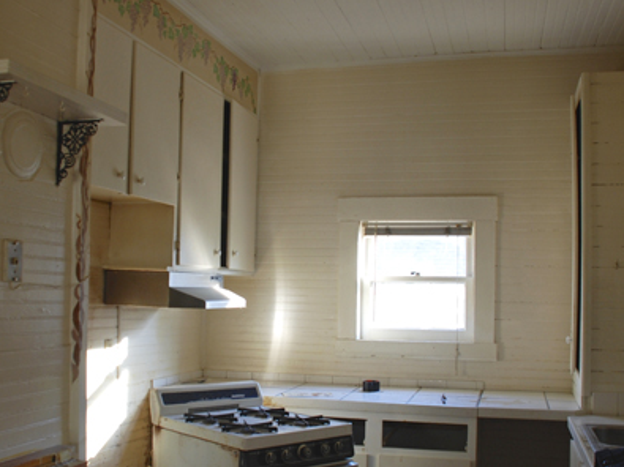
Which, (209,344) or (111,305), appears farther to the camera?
(209,344)

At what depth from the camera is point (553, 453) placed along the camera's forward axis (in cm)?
417

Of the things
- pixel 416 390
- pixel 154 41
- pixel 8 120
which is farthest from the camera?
pixel 416 390

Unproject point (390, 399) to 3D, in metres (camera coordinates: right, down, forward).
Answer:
(0.41, 0.88, 3.88)

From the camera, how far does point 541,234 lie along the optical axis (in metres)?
4.32

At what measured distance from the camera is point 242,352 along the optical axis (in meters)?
4.59

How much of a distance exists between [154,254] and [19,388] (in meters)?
1.37

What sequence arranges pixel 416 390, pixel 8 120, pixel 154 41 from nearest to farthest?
pixel 8 120, pixel 154 41, pixel 416 390

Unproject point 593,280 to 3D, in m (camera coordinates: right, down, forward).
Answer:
(1.35, 0.23, 3.63)

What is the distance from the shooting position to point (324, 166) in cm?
462

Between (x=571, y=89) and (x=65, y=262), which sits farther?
(x=571, y=89)

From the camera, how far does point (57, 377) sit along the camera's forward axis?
230 cm

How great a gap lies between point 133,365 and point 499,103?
8.43 feet

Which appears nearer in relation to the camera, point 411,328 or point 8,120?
point 8,120

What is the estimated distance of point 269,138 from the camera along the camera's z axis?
471cm

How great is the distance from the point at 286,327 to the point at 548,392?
5.13 ft

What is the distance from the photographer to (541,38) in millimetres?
4181

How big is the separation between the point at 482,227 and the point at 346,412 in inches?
53.8

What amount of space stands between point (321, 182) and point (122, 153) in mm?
1748

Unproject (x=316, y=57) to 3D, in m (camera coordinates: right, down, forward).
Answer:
(0.03, -1.06, 4.55)

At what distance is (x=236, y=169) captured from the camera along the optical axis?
4288mm

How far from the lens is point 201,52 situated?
3935mm

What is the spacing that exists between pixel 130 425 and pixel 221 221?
1220 millimetres
